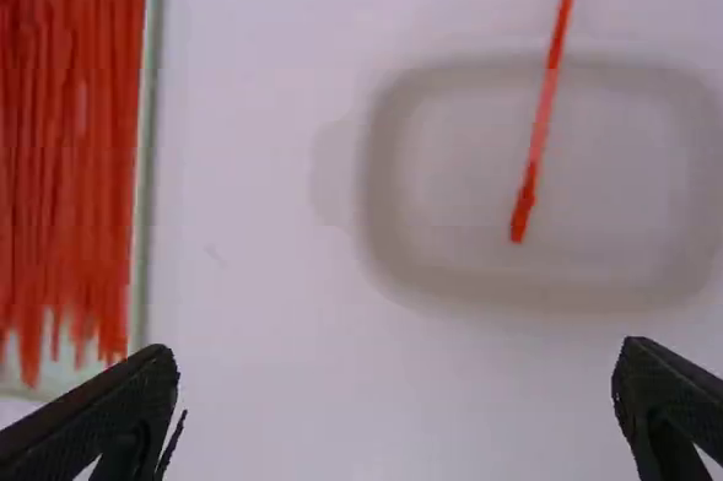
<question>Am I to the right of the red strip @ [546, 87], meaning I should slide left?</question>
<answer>No</answer>
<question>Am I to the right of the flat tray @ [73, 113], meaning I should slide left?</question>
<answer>Yes</answer>
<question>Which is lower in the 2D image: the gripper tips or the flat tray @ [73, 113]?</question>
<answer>The gripper tips</answer>
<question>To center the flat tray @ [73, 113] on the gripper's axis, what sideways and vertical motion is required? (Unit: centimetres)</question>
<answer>23.0 cm to the left, 2.5 cm down</answer>
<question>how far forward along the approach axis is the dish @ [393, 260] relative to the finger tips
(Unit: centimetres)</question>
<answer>Approx. 16.1 cm</answer>
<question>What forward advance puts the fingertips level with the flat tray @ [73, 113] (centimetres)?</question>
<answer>Approx. 25.7 cm</answer>
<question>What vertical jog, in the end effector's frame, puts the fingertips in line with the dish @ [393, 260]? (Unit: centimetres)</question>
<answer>8.3 cm down</answer>
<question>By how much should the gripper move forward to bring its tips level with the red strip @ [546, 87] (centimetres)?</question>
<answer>Approx. 20.2 cm</answer>
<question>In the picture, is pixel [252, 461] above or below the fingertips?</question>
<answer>Below</answer>
